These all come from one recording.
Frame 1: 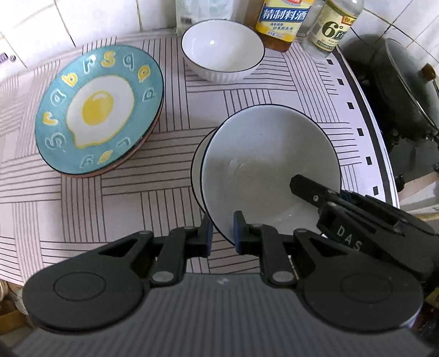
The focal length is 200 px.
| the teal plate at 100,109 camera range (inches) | 9.4 |
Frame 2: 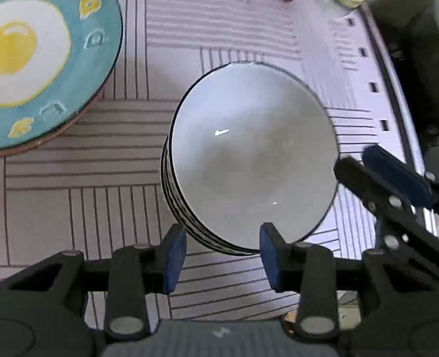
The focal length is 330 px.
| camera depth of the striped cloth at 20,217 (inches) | 9.0 |
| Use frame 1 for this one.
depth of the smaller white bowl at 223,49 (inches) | 11.5 |
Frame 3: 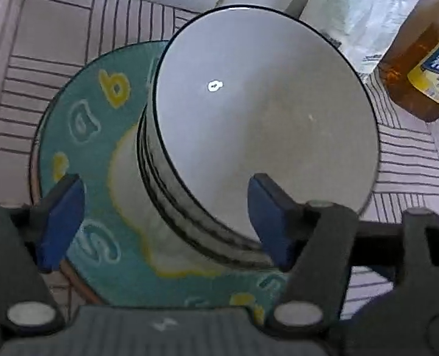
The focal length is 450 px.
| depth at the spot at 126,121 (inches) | 10.9 |
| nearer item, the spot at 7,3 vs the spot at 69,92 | spot at 69,92 |
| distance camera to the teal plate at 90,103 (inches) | 10.4 |
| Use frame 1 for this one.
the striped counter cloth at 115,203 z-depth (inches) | 9.2 |
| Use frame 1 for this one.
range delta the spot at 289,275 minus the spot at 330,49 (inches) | -10.2 |
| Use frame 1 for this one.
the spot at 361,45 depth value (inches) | 15.6 |
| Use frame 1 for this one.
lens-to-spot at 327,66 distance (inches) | 13.8 |
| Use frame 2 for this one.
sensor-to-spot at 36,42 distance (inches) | 9.3 |
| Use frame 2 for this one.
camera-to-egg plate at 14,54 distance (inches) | 9.0 |
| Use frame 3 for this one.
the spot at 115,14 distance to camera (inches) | 14.3 |
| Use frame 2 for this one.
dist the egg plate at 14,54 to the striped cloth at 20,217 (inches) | 5.5 |
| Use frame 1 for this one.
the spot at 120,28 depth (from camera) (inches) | 11.6 |
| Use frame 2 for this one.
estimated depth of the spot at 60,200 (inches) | 9.6 |
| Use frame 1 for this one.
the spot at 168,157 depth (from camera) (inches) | 10.2 |
